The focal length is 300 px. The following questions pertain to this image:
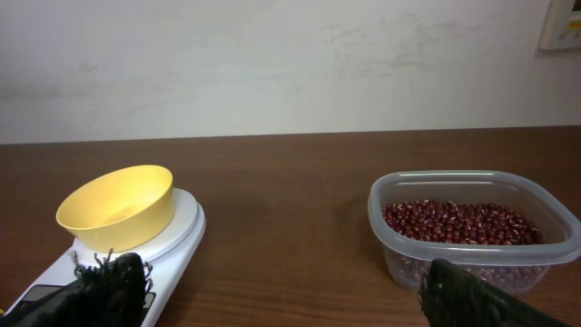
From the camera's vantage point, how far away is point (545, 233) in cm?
25.8

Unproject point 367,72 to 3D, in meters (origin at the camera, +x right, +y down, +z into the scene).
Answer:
(0.148, -0.170, 0.550)

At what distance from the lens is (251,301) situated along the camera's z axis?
286mm

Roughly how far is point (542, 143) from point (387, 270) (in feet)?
1.34

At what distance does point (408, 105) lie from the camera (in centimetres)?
56.9

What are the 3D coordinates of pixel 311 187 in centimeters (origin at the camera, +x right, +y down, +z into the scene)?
(3.6, 3.7, 44.9)

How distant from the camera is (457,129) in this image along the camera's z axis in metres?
0.57

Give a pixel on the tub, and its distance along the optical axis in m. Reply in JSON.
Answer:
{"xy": [472, 224], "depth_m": 0.279}

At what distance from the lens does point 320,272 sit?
30.7cm

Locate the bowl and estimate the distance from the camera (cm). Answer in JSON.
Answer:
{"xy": [115, 206], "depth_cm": 37.0}

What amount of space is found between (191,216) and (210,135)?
34.5cm

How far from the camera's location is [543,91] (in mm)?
519

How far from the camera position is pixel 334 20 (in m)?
0.52

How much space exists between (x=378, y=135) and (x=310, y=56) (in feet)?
0.66

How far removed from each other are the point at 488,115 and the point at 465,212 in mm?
355

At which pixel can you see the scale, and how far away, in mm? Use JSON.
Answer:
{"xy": [177, 238], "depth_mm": 325}

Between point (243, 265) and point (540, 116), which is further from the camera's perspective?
point (540, 116)

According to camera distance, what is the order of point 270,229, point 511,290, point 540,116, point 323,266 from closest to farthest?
1. point 511,290
2. point 323,266
3. point 270,229
4. point 540,116

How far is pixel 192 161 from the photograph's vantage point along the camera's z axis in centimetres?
57.1

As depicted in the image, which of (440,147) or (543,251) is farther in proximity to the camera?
(440,147)
